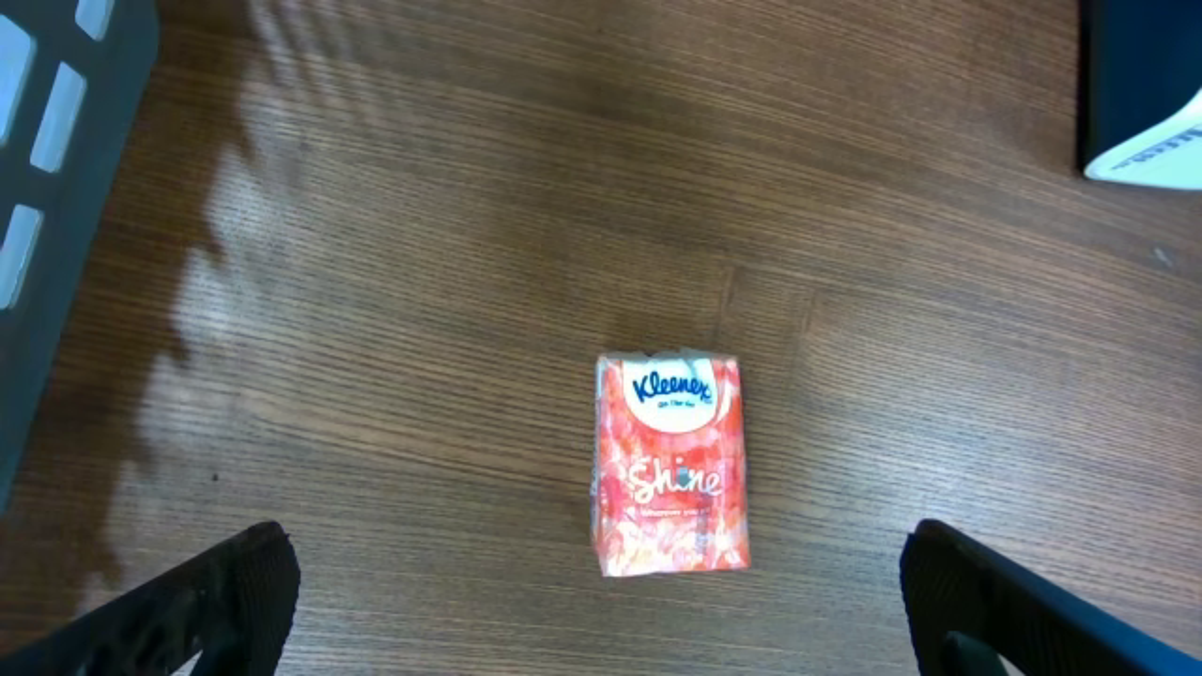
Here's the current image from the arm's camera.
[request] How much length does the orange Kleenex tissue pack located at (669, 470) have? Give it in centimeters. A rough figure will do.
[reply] Maybe 7 cm.
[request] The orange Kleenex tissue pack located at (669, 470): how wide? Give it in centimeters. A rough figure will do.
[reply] About 5 cm.
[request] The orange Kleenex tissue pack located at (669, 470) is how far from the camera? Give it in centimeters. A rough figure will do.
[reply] The depth is 21 cm.
